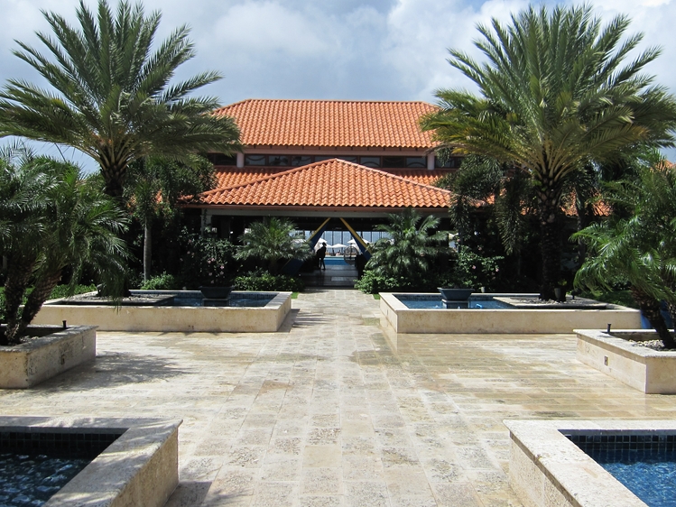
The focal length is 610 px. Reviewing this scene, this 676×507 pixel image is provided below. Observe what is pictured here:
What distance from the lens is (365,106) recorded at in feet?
106

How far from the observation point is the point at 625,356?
26.5 feet

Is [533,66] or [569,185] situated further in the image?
[569,185]

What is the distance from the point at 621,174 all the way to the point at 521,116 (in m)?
6.52

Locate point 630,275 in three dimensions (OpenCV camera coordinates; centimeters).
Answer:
(366, 28, 760)

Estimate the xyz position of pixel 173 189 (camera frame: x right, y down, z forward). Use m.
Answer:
(-5.38, -2.08, 20.19)

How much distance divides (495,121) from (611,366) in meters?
7.68

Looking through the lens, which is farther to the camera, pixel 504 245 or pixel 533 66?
pixel 504 245

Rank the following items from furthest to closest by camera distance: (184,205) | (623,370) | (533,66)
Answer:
(184,205) → (533,66) → (623,370)

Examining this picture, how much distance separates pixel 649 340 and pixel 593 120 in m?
6.11

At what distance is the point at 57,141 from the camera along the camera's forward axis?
1567 centimetres

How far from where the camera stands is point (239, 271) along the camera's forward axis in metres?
21.4

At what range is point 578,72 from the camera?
535 inches

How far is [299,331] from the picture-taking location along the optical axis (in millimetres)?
12714

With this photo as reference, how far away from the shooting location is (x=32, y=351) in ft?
25.4

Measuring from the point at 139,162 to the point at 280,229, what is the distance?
4.94m

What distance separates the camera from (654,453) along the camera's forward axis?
494 cm

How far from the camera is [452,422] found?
625cm

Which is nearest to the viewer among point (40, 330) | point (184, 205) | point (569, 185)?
point (40, 330)

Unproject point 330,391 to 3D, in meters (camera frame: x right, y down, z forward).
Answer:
(-0.09, 1.70, 7.56)

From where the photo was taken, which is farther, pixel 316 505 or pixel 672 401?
pixel 672 401

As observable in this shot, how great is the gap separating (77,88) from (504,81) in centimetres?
1057

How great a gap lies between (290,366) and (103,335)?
4.92 m
